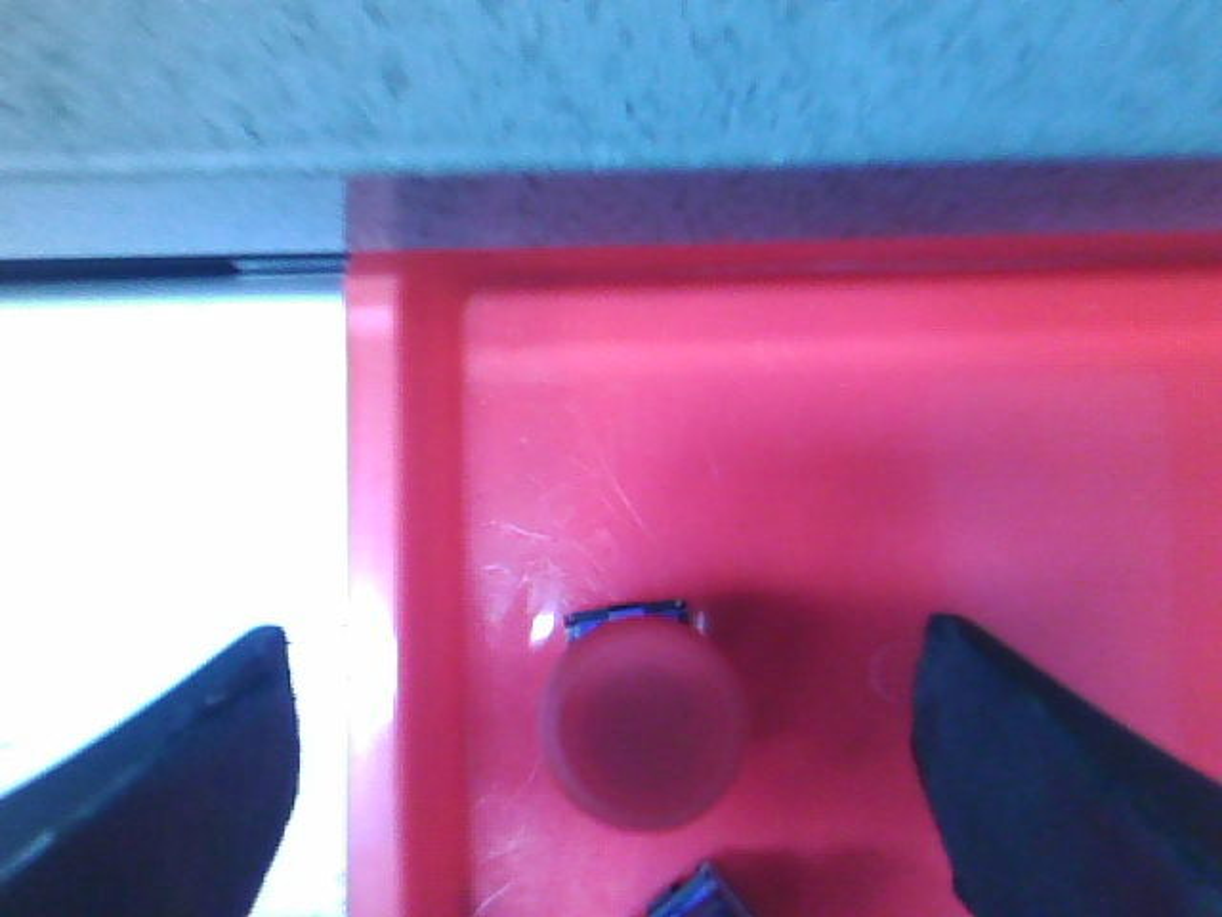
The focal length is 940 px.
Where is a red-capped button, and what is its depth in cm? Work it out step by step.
Location: (644, 723)
Edge pixels: (541, 715), (745, 715)
Size in the image = 745 - 541 = 204 px
True size: about 3.6 cm
Depth = focal length * true size / size in the image = 940 * 3.6 / 204 = 16.6 cm
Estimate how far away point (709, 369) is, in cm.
24.9
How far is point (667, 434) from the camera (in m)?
0.25
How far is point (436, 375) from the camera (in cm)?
23.3
